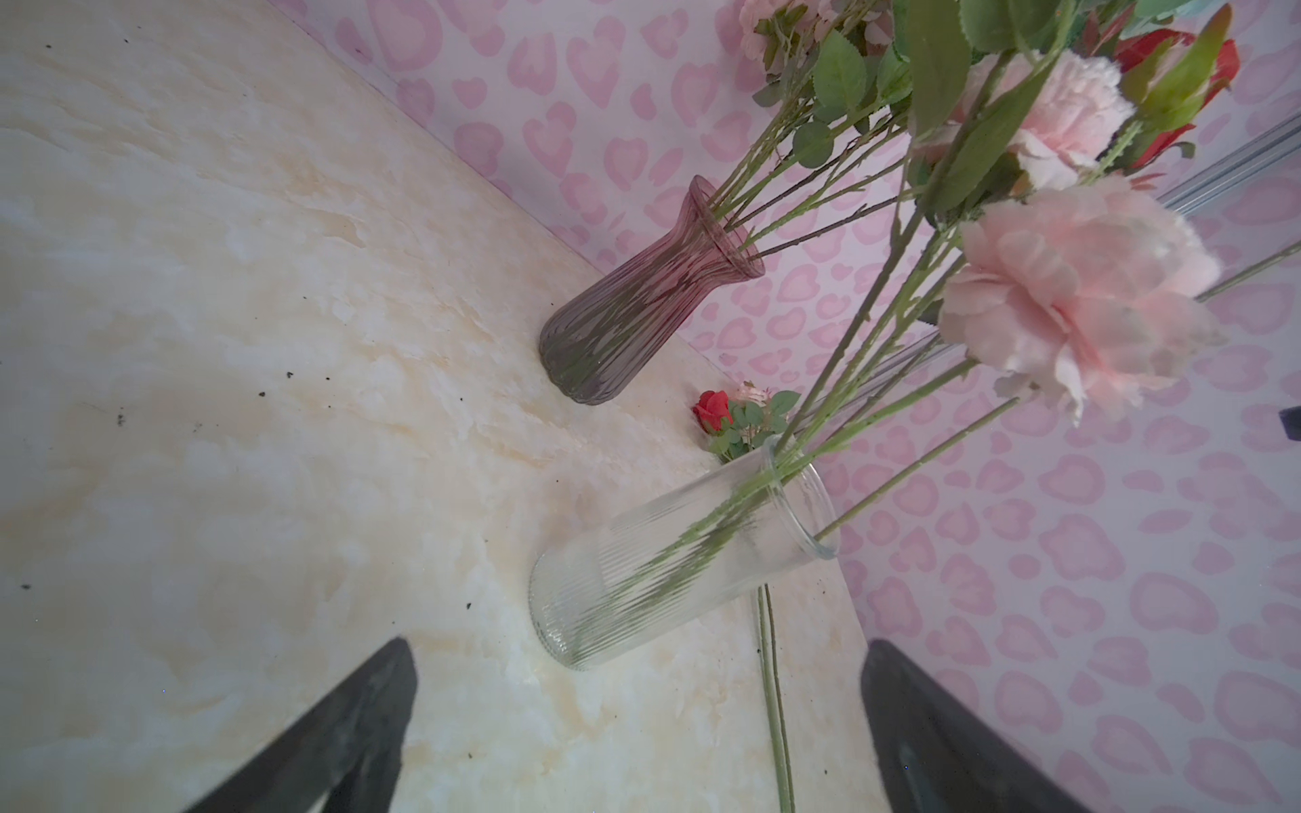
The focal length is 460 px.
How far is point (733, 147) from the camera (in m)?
0.598
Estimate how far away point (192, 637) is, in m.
0.196
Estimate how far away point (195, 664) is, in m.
0.193
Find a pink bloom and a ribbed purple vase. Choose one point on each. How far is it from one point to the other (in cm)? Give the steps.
Pink bloom: at (1072, 306), depth ≈ 14.0 cm
Ribbed purple vase: at (616, 323), depth ≈ 42.1 cm
Difference across the image ≈ 15.7 cm
Depth difference = 42.1 - 14.0 = 28.1 cm
Straight-line distance = √(difference across the image² + depth difference²) = √(15.7² + 28.1²) = 32.2 cm
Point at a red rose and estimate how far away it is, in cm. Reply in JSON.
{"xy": [711, 410], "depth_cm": 64.6}
